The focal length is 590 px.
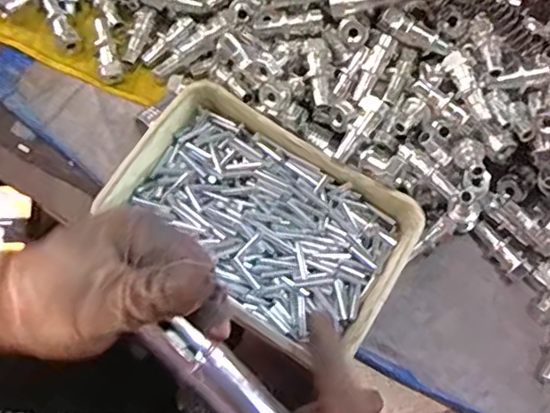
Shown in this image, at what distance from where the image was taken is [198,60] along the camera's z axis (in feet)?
1.586

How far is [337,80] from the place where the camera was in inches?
17.57

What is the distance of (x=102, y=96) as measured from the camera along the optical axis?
480mm

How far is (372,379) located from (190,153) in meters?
0.211

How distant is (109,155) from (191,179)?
73mm

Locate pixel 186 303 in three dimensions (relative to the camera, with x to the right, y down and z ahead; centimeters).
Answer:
(-4.0, 4.4, 26.9)

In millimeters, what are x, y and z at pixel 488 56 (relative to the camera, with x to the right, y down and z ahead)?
(148, -103, 401)

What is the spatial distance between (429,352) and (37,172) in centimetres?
31.8

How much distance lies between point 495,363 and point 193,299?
0.263m

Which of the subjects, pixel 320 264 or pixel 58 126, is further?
pixel 58 126

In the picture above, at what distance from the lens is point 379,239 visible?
428 millimetres

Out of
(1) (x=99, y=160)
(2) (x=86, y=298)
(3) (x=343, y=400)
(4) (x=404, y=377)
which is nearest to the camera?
(2) (x=86, y=298)

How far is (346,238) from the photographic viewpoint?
0.428 metres

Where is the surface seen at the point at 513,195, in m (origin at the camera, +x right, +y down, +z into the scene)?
(0.184, -0.009, 0.447)

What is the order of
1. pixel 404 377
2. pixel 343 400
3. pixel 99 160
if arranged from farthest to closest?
pixel 99 160 → pixel 404 377 → pixel 343 400

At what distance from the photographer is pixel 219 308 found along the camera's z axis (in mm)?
309

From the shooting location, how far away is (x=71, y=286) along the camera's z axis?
272mm

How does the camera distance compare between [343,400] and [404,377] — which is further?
[404,377]

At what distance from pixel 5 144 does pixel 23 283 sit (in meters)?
0.210

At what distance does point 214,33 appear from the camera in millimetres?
470

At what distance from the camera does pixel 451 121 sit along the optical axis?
1.372ft

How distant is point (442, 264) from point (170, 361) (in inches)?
9.42

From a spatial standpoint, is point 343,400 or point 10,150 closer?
point 343,400
